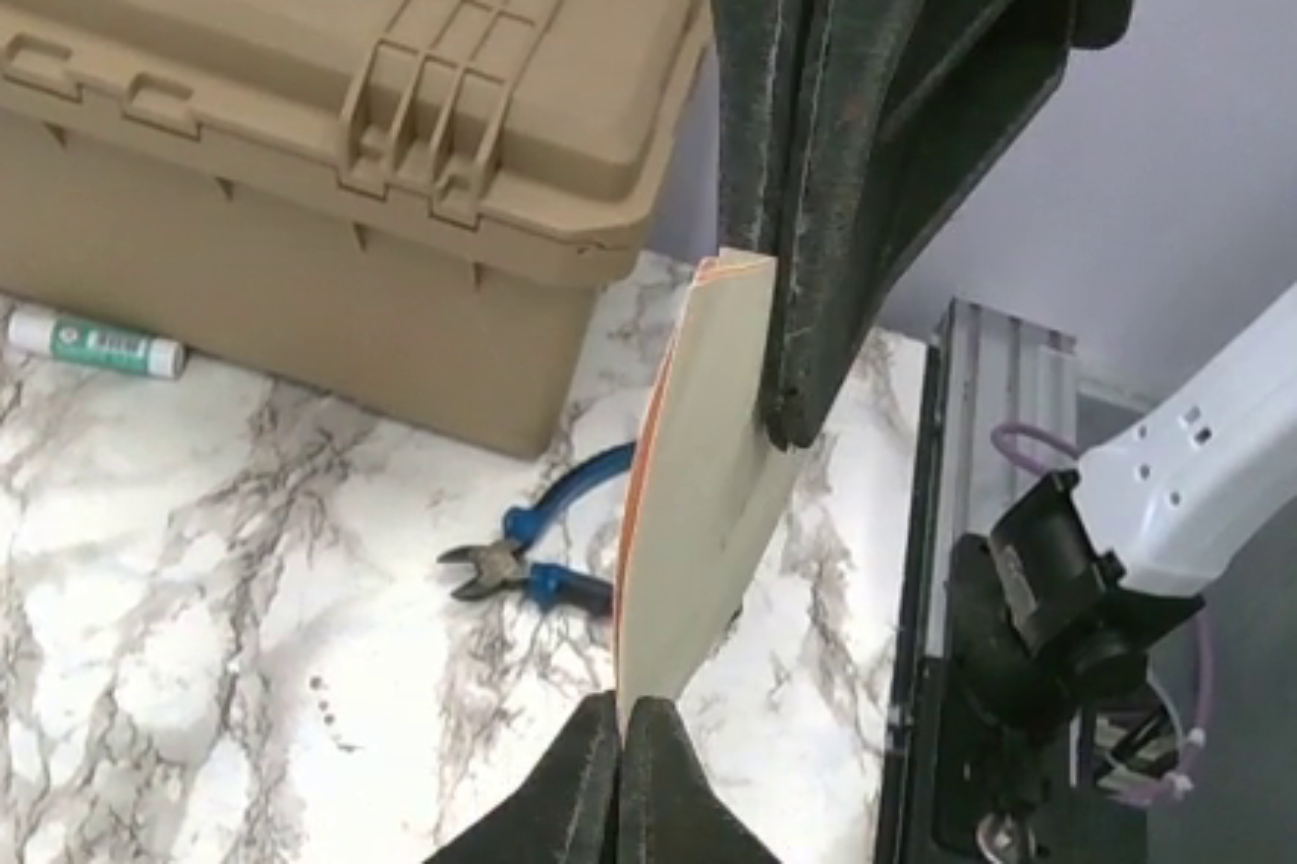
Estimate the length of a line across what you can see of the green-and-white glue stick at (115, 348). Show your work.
Actual size: about 8.7 cm
Edge pixels: (9, 324), (184, 364)
Size in the image = sqrt((184 - 9)^2 + (364 - 324)^2) = 180 px
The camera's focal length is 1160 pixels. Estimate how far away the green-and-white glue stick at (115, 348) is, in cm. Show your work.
Depth = focal length * actual size / size in the image = 1160 * 8.7 / 180 = 56.1 cm
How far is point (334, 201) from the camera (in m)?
0.483
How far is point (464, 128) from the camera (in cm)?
46.4
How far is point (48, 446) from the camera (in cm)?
57.1
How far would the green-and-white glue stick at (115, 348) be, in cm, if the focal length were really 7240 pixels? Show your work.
Depth = focal length * actual size / size in the image = 7240 * 8.7 / 180 = 349.9 cm
